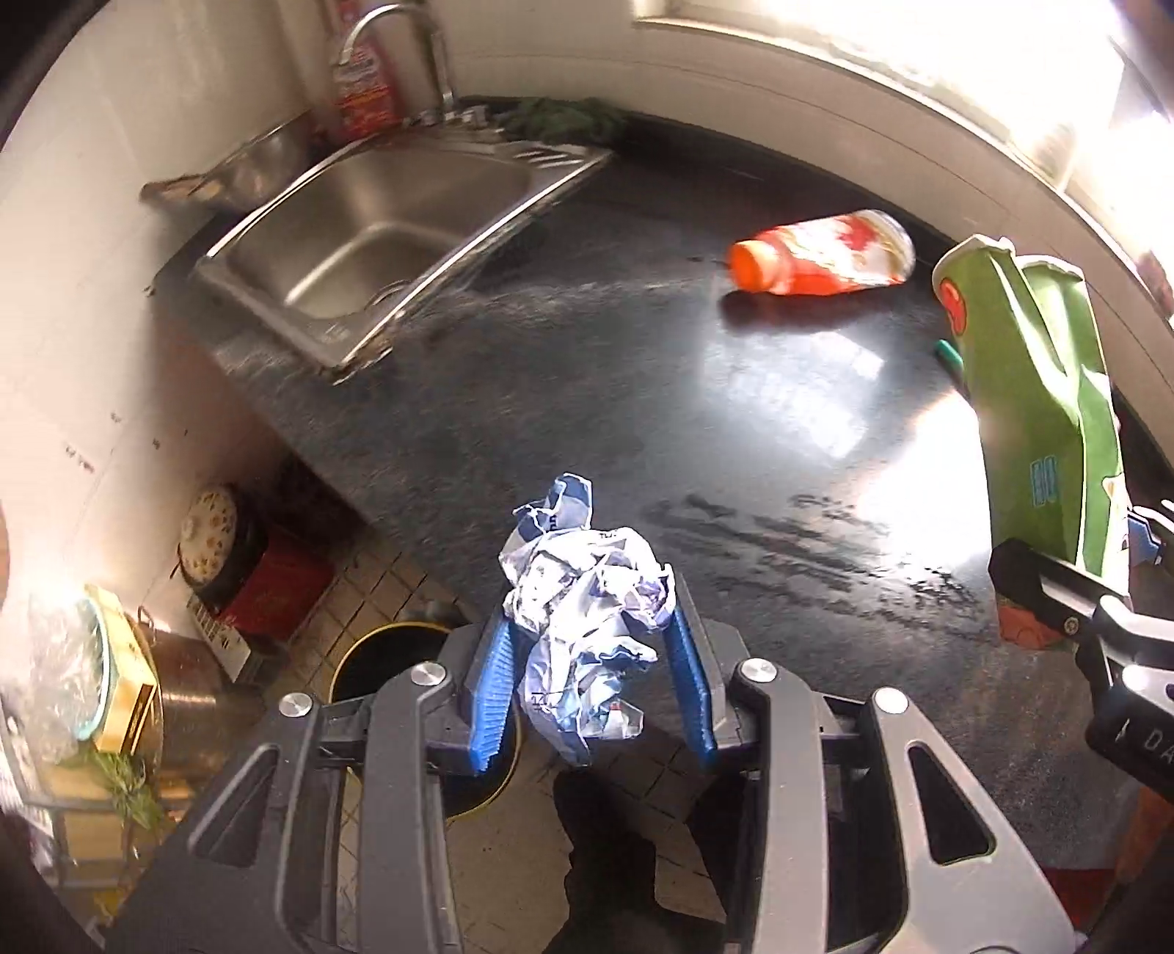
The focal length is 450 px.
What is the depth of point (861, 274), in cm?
31.0
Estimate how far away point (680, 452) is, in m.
0.265
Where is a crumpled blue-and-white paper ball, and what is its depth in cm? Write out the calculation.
Position in the image: (588, 602)
Endpoints: (518, 629), (677, 600)
Size in the image = sqrt((677 - 518)^2 + (629 - 600)^2) = 162 px
True size: about 3.8 cm
Distance from the camera = focal length * true size / size in the image = 450 * 3.8 / 162 = 10.6 cm
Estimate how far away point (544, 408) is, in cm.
28.1
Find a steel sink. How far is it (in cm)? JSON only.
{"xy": [367, 235], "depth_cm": 63.6}
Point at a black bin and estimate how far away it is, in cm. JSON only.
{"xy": [382, 654], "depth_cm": 50.9}
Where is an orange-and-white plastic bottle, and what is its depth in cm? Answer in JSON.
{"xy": [822, 254], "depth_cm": 29.9}
